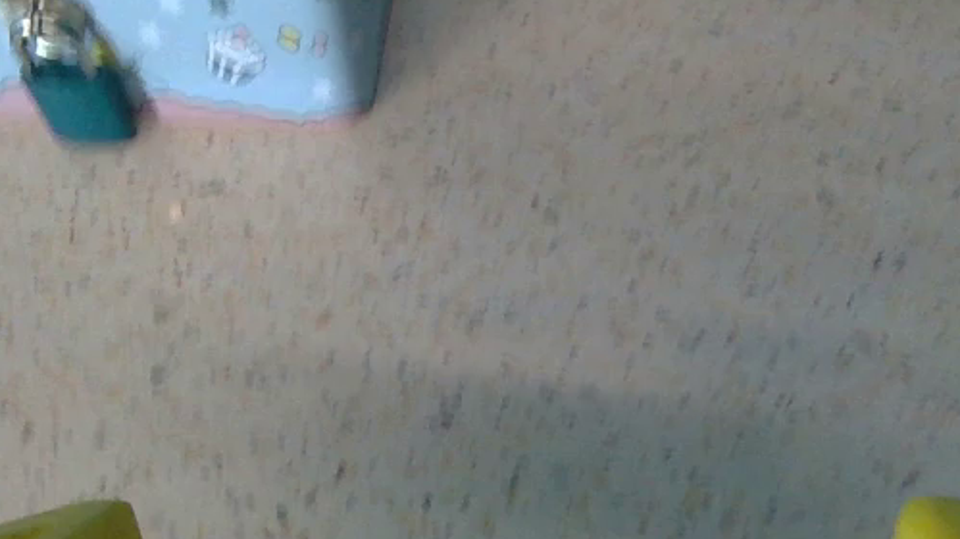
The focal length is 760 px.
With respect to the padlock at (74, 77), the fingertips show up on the right side of the frame.
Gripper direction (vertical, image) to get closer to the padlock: up.
